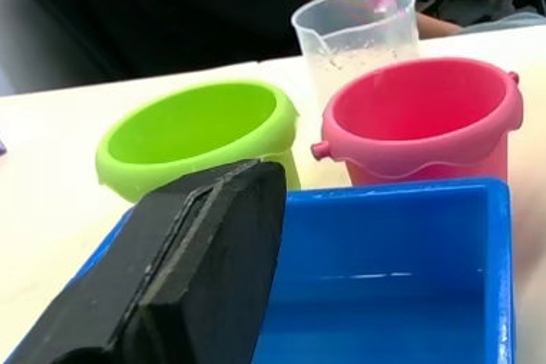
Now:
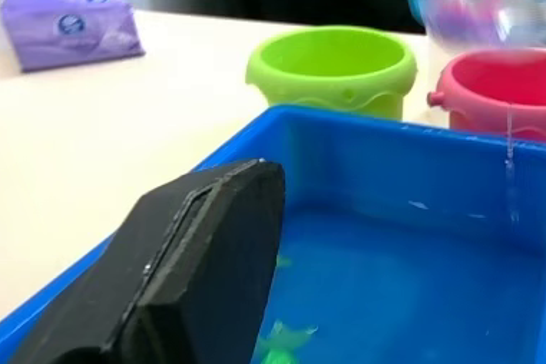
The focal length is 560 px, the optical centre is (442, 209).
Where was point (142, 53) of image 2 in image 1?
[2, 152]
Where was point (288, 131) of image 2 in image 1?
hidden
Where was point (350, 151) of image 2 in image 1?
hidden
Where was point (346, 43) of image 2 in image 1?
[212, 102]
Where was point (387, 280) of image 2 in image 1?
out of view
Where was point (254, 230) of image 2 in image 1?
on the gripper
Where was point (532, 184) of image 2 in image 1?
[450, 228]
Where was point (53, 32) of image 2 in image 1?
out of view
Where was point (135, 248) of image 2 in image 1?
on the gripper
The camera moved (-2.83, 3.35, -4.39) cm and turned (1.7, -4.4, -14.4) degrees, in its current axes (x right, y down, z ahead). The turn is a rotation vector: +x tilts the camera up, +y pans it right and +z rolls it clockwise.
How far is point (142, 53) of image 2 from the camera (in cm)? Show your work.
Match in image 1: (2, 152)
Lens distortion: too large to triangulate
Depth: about 62.1 cm
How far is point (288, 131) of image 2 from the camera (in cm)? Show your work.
Match in image 1: hidden, so can't triangulate
Depth: about 33.3 cm
